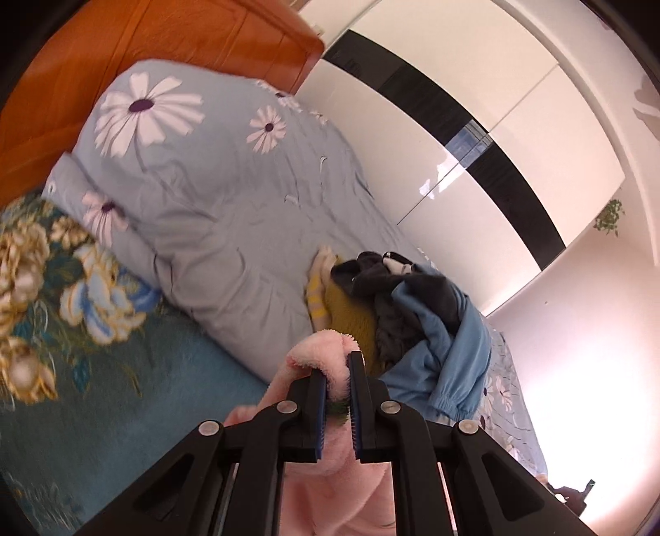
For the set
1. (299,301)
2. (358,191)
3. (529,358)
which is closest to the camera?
(299,301)

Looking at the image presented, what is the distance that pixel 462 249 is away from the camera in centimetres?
156.8

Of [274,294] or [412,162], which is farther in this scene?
[412,162]

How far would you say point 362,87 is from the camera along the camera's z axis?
3.813 feet

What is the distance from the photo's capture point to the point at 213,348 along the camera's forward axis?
375 millimetres

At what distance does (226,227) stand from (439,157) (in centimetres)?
136.3

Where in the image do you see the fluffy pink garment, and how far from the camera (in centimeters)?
[325,362], 10.0 centimeters

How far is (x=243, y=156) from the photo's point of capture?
0.517 metres

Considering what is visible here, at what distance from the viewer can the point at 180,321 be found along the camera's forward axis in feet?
1.185

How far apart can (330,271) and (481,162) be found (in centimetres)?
136.1

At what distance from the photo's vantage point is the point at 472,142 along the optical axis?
46.70 inches

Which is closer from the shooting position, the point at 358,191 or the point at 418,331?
the point at 418,331

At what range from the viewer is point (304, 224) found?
0.740 m

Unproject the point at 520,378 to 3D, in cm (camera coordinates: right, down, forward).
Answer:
(208.8, 98.9, 214.4)

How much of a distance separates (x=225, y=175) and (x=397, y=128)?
1226 mm

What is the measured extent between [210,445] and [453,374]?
1.279 feet

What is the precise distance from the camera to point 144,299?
1.105 ft

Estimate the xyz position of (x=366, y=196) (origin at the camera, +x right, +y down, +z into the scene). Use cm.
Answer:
(16.7, -48.2, 124.0)
